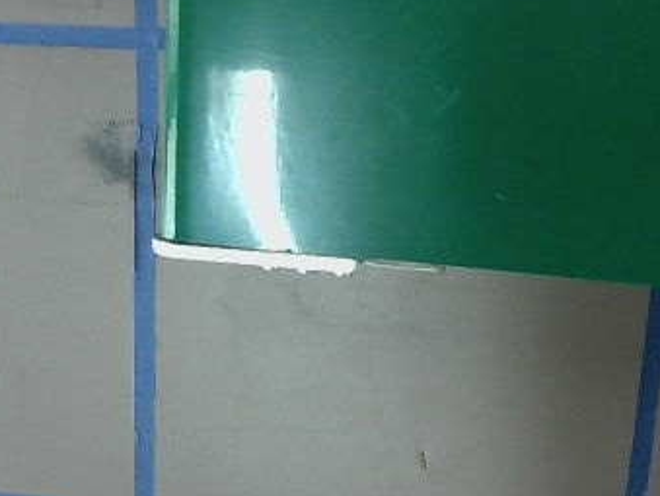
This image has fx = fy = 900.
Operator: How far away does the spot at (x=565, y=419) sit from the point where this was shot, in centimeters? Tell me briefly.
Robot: 42.5 cm.
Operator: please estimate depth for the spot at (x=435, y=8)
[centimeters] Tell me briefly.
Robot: Depth: 32.1 cm.
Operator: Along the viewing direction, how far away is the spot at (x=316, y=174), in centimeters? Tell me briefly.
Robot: Around 34.0 cm.
